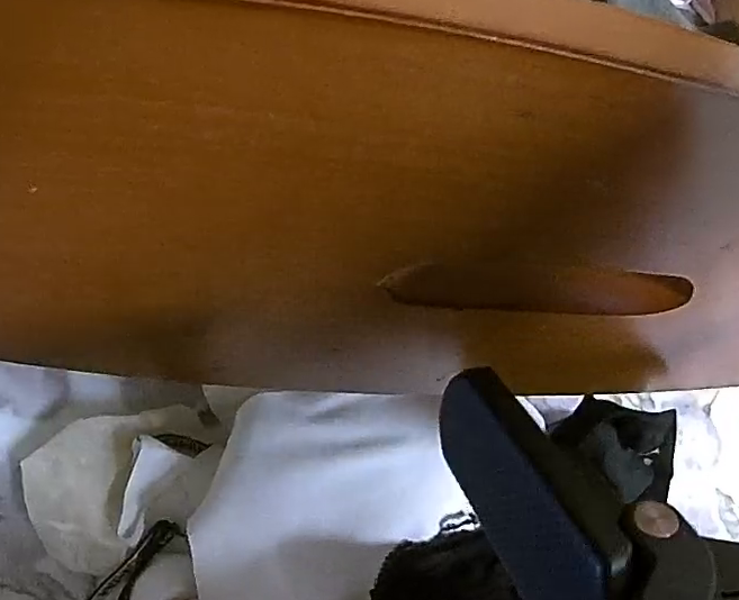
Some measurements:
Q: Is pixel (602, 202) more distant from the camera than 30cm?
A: no
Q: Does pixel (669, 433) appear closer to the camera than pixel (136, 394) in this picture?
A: yes
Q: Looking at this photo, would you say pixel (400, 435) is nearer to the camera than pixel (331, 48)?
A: no
